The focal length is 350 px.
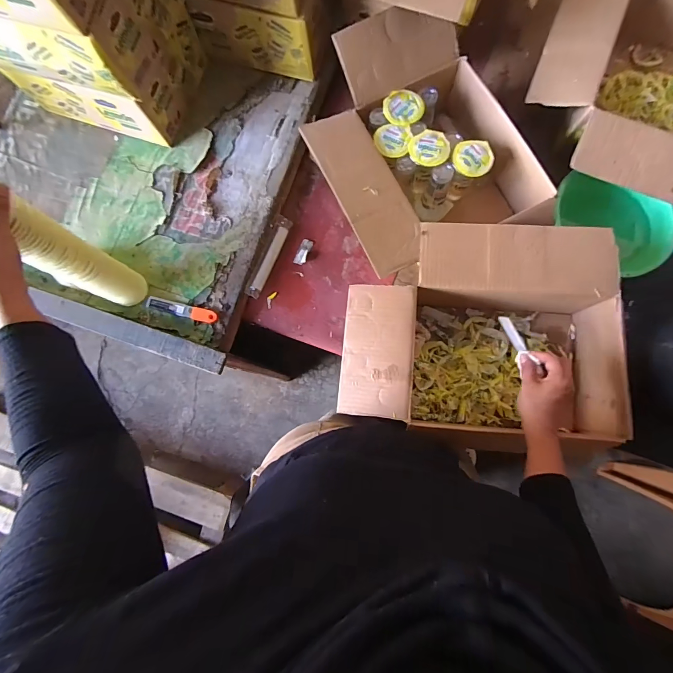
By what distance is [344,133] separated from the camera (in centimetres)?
63.5

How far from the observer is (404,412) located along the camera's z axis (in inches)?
22.54

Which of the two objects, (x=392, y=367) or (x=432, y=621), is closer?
(x=432, y=621)

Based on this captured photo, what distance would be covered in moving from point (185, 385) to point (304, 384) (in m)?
0.476

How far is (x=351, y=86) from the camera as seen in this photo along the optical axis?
2.110 ft

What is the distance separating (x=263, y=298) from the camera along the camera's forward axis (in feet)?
2.445

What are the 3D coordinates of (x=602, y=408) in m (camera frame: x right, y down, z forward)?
(0.460, 0.124, 0.600)

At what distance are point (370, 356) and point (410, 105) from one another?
48.9 cm

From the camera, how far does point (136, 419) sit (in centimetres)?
138.8

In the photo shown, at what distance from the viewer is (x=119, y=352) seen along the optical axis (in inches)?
55.09

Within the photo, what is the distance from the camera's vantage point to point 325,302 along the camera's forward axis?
0.742 m

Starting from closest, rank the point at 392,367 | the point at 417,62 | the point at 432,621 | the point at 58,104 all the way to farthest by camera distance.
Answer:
the point at 432,621 → the point at 392,367 → the point at 417,62 → the point at 58,104

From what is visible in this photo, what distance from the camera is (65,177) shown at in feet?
2.559

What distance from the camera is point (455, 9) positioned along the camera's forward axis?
586 millimetres

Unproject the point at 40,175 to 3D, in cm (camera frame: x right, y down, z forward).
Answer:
(-66.5, -36.3, 78.2)

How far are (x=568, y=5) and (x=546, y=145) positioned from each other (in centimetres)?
24.2

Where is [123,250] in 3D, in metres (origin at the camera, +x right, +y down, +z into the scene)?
(-0.454, -0.183, 0.740)

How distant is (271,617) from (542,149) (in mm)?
936

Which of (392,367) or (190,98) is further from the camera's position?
(190,98)

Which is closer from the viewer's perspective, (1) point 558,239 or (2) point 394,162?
(1) point 558,239

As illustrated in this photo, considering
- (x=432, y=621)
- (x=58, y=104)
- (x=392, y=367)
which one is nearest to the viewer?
(x=432, y=621)

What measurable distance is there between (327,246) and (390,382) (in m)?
0.345

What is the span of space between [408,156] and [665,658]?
1752 millimetres
